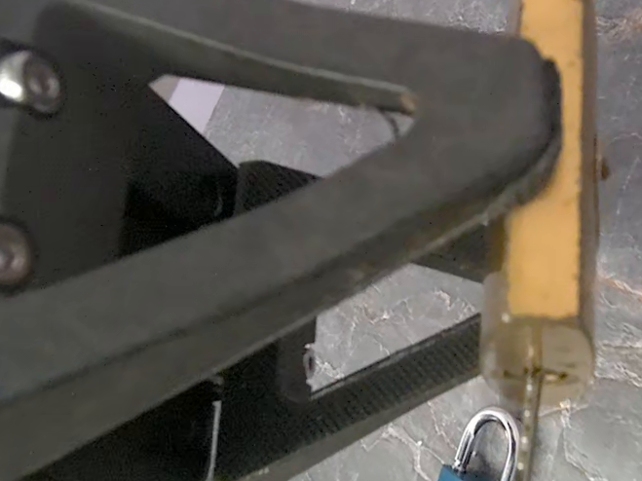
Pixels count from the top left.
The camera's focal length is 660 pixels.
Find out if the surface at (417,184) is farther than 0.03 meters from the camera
yes

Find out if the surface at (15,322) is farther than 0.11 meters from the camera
no

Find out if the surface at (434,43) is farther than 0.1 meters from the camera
no

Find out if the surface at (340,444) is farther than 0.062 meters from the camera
yes

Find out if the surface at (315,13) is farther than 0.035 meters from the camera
yes

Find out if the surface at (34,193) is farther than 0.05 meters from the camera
yes

